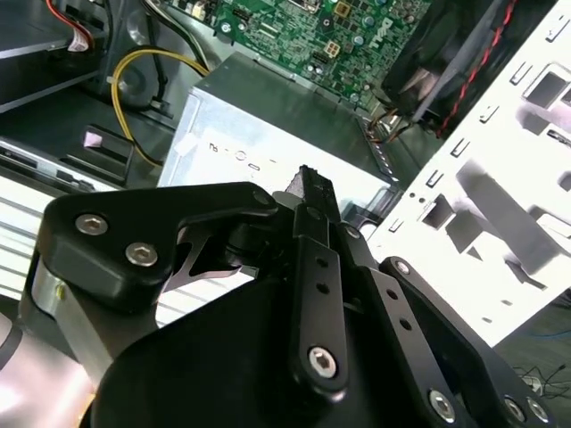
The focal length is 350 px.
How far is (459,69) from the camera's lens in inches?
7.28

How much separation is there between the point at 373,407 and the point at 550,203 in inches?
17.10

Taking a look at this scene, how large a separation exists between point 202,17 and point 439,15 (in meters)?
0.19

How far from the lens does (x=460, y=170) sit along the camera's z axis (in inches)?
14.94

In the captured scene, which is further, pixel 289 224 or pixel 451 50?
pixel 451 50

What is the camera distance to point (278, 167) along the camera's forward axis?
0.723ft

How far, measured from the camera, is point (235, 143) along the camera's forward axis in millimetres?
213

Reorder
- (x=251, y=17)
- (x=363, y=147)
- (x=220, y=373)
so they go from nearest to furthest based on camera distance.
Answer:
(x=220, y=373) < (x=363, y=147) < (x=251, y=17)

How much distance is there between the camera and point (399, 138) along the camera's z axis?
29.0 centimetres

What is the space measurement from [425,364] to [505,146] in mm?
364

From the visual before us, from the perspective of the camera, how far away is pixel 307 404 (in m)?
0.06

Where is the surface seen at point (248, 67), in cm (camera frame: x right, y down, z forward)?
(-3.1, -12.2, 29.9)

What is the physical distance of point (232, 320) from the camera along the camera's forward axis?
0.244 ft

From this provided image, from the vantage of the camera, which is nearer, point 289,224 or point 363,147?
point 289,224

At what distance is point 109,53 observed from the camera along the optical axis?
32.7 cm

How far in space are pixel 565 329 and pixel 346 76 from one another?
202.4 cm

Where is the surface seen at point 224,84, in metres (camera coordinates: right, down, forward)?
(-0.038, -0.081, 0.226)

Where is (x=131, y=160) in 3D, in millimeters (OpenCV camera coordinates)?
(-97, -33, 225)

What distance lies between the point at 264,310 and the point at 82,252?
0.04 m

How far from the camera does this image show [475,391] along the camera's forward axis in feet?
0.28

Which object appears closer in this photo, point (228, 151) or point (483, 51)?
point (483, 51)

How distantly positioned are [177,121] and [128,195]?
0.30 m

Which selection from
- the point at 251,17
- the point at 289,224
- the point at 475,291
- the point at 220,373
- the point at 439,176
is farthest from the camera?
the point at 475,291
